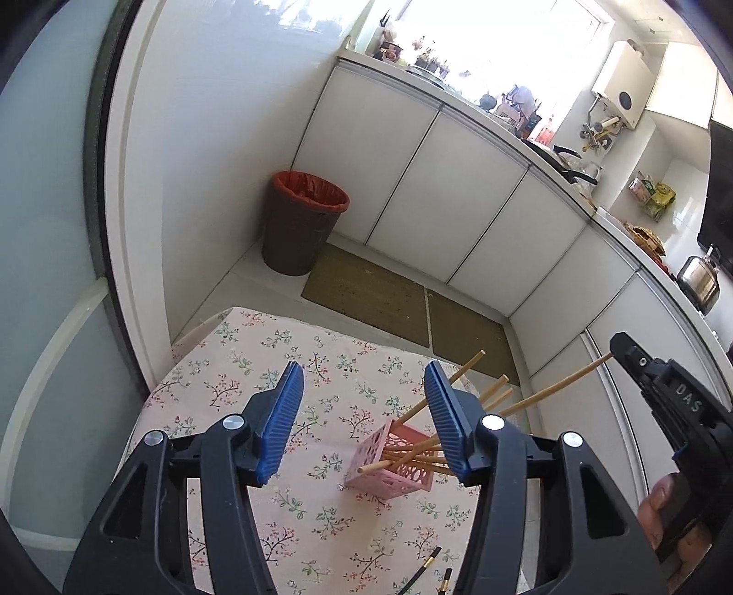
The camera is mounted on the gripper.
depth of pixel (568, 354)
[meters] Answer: About 0.854 m.
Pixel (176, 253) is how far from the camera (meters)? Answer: Roughly 0.467 m from the viewpoint.
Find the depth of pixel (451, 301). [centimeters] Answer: Approximately 131.8 cm.
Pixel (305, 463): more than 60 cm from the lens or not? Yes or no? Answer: No
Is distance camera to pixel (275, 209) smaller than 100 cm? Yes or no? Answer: Yes
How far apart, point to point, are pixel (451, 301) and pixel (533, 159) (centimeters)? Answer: I get 76.0 cm.
